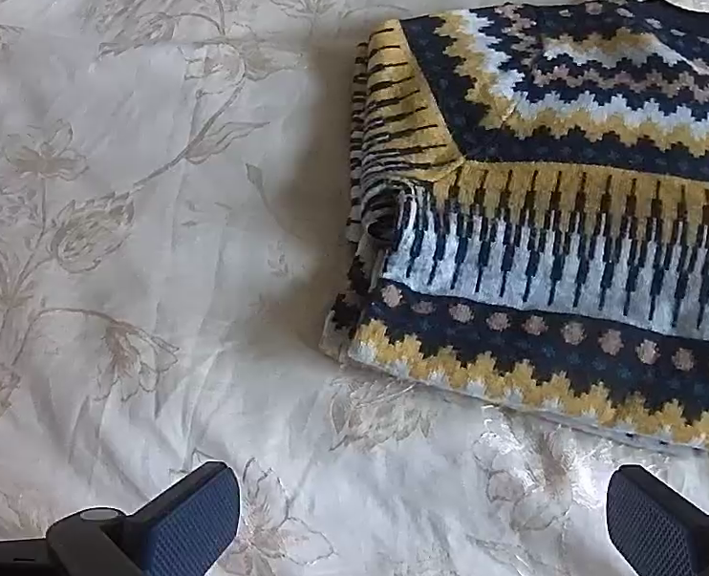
Distance of the small knitted jumper at column 561, row 229 from the lens (mm)? Answer in a sentence. The distance between the lens and the small knitted jumper at column 561, row 229 is 335 mm.
Distance of the white floral bedspread at column 49, row 77 from the lens (mm)? Answer in a sentence. The distance between the lens and the white floral bedspread at column 49, row 77 is 457 mm.
Distance of the surface at column 618, row 256 from the lens (mm)? Answer in a sentence. The distance between the lens and the surface at column 618, row 256 is 323 mm.
Distance of the surface at column 581, row 352 from the lens (mm)? Answer in a sentence. The distance between the lens and the surface at column 581, row 352 is 310 mm.
Distance of the surface at column 614, row 570 from the lens (mm)? Answer in a sentence. The distance between the lens and the surface at column 614, row 570 is 290 mm.
